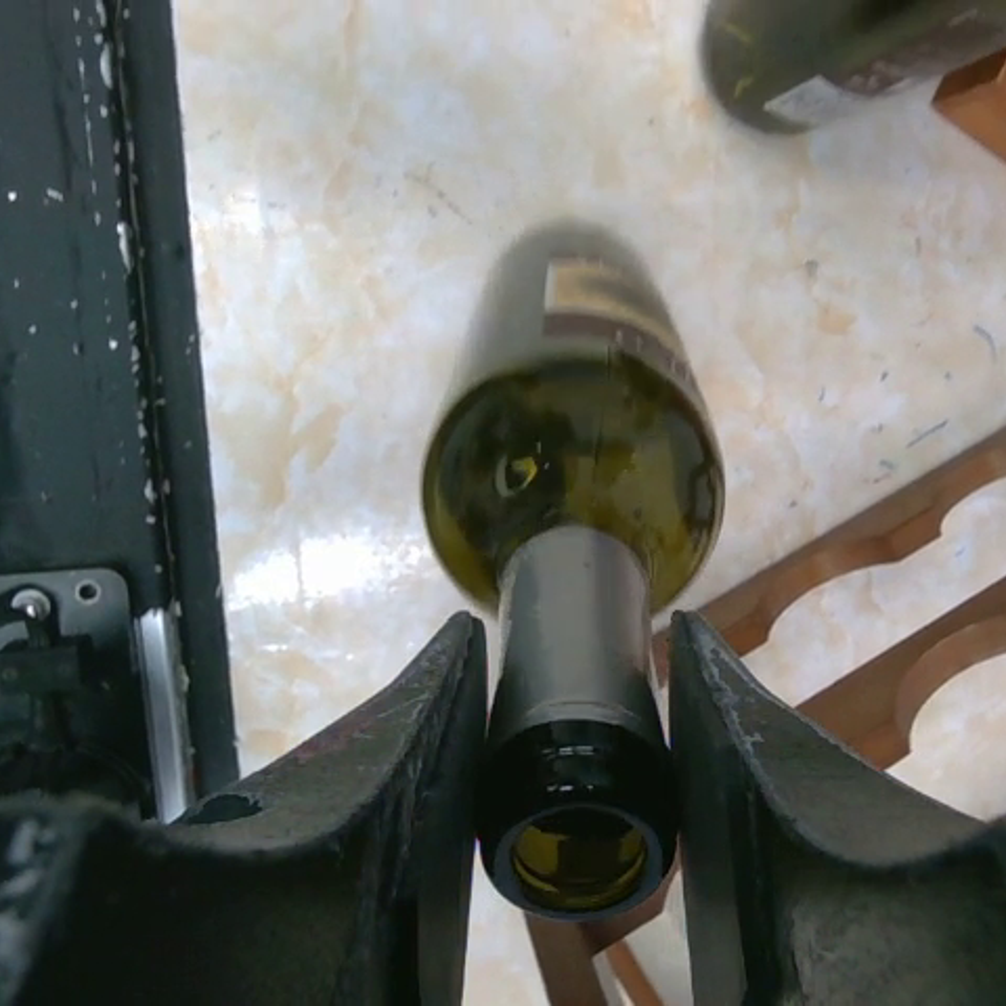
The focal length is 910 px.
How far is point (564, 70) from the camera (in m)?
0.372
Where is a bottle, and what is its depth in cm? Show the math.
Position in the image: (573, 476)
Opposite edges: (464, 589), (710, 548)
Apparent span = √((710 − 464)² + (589 − 548)²) = 249 px
Physical span ≈ 5.6 cm
Depth = focal length × physical span / apparent span = 910 × 5.6 / 249 = 20.5 cm
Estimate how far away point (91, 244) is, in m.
0.339
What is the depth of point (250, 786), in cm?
8.2
